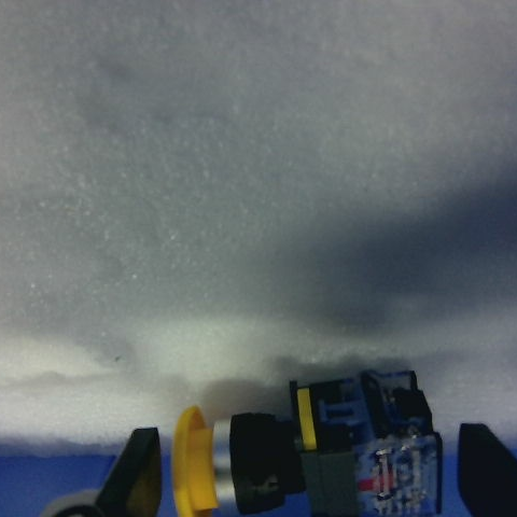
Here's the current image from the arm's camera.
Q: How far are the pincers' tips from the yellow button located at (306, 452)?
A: 1.9 centimetres
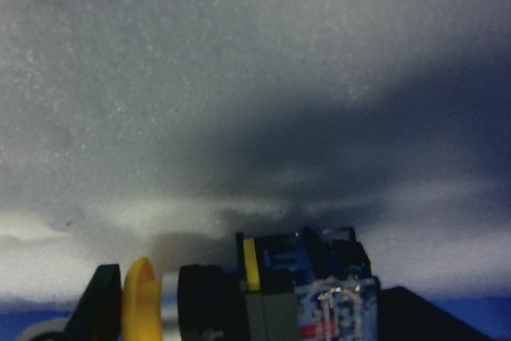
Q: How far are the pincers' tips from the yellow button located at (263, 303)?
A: 3.3 centimetres
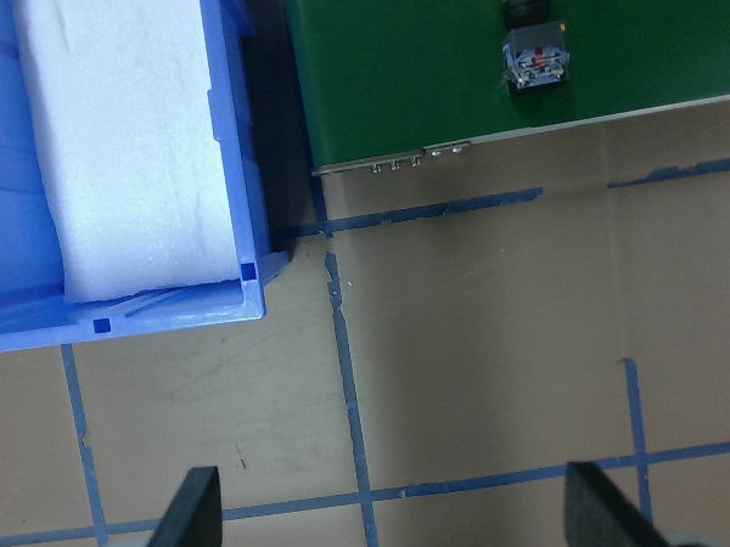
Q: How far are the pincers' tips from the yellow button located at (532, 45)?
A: 31.7 centimetres
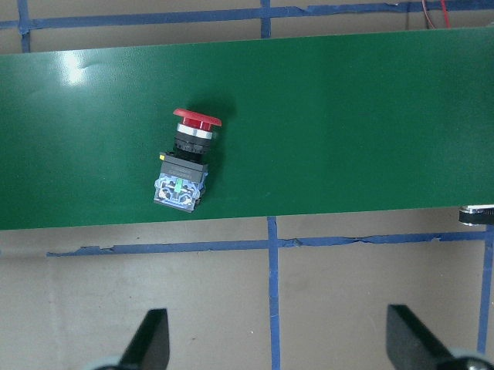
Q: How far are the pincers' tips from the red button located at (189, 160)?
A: 16.5 centimetres
